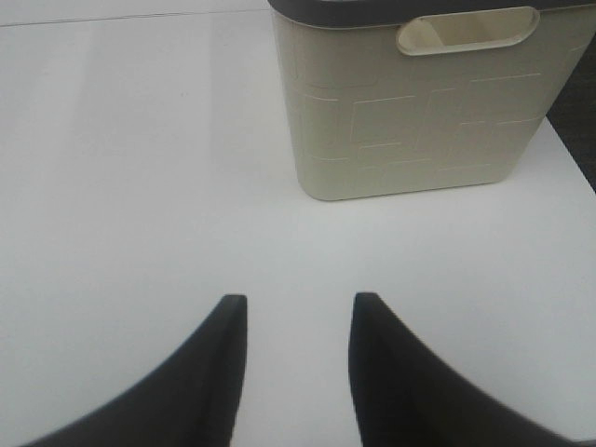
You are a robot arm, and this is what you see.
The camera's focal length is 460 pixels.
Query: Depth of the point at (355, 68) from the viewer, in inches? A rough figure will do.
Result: Roughly 12 inches.
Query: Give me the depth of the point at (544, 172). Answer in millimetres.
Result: Maybe 465 millimetres.
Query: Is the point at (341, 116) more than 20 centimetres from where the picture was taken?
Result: yep
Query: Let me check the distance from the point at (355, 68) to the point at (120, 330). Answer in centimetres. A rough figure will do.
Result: The distance is about 27 centimetres.
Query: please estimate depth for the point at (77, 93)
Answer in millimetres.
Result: About 552 millimetres.
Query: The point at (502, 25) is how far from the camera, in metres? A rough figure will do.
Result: Approximately 0.32 metres.
